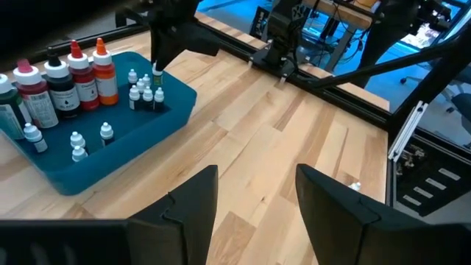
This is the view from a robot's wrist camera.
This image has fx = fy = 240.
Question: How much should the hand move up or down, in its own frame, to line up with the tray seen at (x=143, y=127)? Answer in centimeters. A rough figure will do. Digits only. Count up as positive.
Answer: -5

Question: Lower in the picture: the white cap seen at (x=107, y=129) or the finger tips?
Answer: the finger tips

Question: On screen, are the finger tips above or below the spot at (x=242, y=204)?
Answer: above

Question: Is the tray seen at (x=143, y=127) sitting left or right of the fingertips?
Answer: left

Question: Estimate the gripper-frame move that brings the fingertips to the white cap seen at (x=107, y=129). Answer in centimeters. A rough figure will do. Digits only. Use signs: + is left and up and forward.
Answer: (+20, -6, +24)

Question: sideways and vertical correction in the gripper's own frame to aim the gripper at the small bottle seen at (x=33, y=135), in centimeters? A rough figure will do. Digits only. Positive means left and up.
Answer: (+29, -6)

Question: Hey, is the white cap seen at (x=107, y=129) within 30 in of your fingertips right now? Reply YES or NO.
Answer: YES

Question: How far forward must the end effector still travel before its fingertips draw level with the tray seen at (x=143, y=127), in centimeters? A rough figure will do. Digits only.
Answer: 23

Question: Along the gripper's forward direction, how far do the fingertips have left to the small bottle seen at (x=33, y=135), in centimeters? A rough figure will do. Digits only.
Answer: 21

